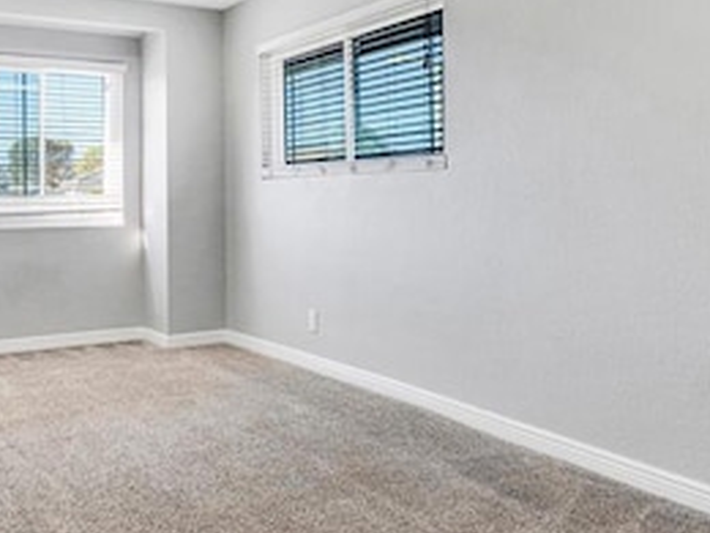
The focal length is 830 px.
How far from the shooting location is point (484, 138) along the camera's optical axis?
12.2 ft

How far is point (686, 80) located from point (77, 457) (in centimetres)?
272

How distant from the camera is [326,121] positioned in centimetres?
488

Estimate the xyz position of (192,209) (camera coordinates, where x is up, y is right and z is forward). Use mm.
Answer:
(415, -1162, 5729)

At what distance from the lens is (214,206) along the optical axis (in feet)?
19.1

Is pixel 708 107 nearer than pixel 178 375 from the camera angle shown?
Yes

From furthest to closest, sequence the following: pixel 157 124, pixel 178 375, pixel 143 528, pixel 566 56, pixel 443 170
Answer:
1. pixel 157 124
2. pixel 178 375
3. pixel 443 170
4. pixel 566 56
5. pixel 143 528

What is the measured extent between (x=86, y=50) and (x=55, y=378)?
7.95ft

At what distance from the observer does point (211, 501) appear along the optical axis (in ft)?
9.65

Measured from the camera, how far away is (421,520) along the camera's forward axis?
2.82 meters

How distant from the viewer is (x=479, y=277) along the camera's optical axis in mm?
3802

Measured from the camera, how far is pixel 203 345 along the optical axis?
5.77m

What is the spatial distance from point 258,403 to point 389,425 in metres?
0.74

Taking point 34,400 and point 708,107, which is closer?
point 708,107

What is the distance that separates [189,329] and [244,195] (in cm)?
102

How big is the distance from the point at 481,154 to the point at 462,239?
16.0 inches

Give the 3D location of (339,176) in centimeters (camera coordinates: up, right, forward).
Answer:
(53, -10, 473)

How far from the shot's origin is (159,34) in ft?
18.3

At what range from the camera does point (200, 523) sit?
275cm

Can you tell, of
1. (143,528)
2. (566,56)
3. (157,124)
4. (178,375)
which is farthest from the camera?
(157,124)

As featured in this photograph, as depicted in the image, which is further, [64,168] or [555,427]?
[64,168]

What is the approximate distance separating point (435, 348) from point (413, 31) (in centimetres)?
159

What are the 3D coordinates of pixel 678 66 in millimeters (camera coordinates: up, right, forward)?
(702, 1111, 2928)
